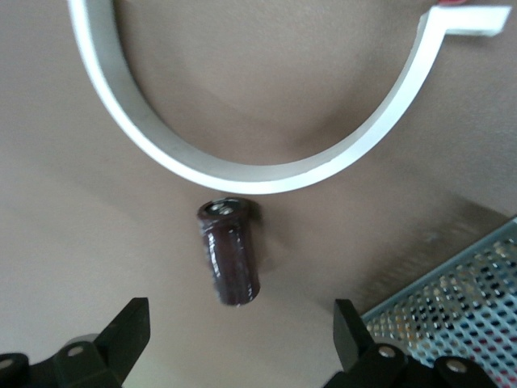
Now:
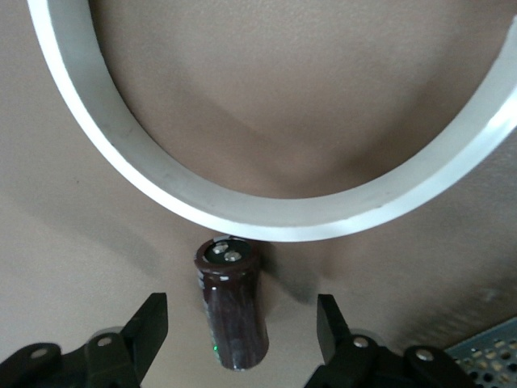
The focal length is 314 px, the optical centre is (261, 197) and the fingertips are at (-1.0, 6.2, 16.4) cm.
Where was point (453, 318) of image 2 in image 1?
[407, 261]
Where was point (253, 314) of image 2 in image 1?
[244, 257]
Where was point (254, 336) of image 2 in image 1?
[246, 277]
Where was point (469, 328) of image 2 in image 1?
[420, 268]
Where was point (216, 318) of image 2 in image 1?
[214, 261]
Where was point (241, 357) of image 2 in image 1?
[236, 294]
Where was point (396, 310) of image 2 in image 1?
[361, 256]
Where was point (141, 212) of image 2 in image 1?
[157, 181]
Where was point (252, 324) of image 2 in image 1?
[244, 266]
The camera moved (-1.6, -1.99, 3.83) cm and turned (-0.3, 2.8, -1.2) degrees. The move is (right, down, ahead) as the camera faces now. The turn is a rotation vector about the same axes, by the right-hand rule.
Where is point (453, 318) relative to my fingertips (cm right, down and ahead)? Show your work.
In image 1: (407, 261)
Lens distortion: small
Corrected for the turn = (407, 261) rotated by (0.3, -2.8, 1.2) degrees = (387, 261)
Shift in x = 387 − 453 = -66 px
Pixels from centre = 387 − 261 = 126 px
Depth = (focal length × move right − pixels from centre × move ahead) ÷ shift = (314 × (-1.6) − 126 × 3.83) ÷ (-66) = (-502.4 − 482.58) ÷ (-66) = -984.98 ÷ (-66) = 14.9 cm
Right of the camera = (x − centre x) × depth ÷ focal length = (453 − 261) × 14.9 ÷ 314 = 9.1 cm
Down from the camera = (y − centre y) × depth ÷ focal length = (318 − 197) × 14.9 ÷ 314 = 5.7 cm
From the fingertips = (right, down, depth) − fingertips = (9.1, 5.7, 14.9) − (-1.0, 6.2, 16.4) = (10.1, -0.5, -1.5) cm
Between the fingers? no
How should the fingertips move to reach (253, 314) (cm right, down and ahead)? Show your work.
In image 1: (244, 257)
Lens distortion: small
Corrected for the turn = (244, 257) rotated by (0.3, -2.8, 1.2) degrees = (227, 255)
Shift in y = 255 − 314 = -59 px
Pixels from centre = 255 − 197 = 58 px
Depth = (focal length × move down − pixels from centre × move ahead) ÷ shift = (314 × (-1.99) − 58 × 3.83) ÷ (-59) = (-624.86 − 222.14) ÷ (-59) = -847 ÷ (-59) = 14.4 cm
Right of the camera = (x − centre x) × depth ÷ focal length = (253 − 261) × 14.4 ÷ 314 = -0.4 cm
Down from the camera = (y − centre y) × depth ÷ focal length = (314 − 197) × 14.4 ÷ 314 = 5.4 cm
From the fingertips = (right, down, depth) − fingertips = (-0.4, 5.4, 14.4) − (-1.0, 6.2, 16.4) = (0.6, -0.8, -2.0) cm
Between the fingers? maybe
